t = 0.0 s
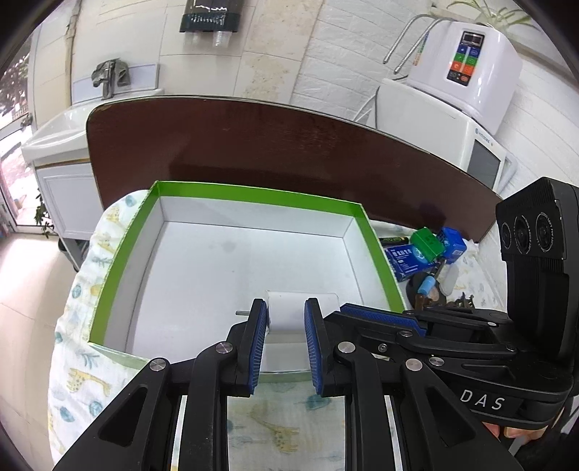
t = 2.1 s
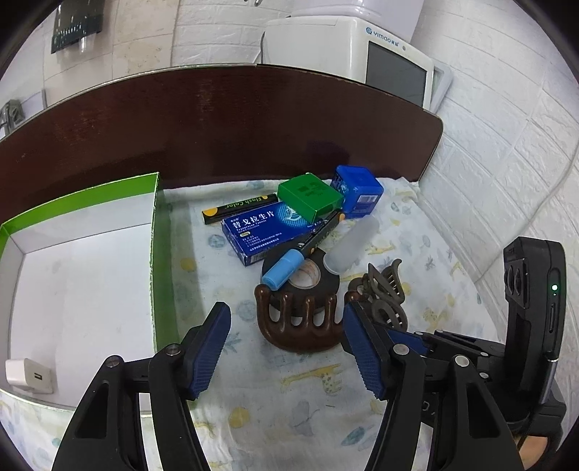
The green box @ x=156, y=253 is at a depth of 5.6 inches.
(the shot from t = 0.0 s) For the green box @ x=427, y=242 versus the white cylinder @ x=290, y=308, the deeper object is the green box.
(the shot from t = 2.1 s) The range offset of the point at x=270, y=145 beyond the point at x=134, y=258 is 1.8 inches.
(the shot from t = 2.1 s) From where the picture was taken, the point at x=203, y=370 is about 2.9 inches away.
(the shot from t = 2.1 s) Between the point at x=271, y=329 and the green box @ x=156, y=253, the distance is 4.2 inches.
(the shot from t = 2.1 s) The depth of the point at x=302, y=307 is 7.1 inches.
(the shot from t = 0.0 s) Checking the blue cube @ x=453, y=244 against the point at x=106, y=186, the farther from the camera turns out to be the blue cube @ x=453, y=244.
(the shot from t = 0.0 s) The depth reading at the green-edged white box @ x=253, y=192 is 10.3 inches.
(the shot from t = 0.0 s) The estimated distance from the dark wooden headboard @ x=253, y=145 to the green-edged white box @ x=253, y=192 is 2.3 inches.
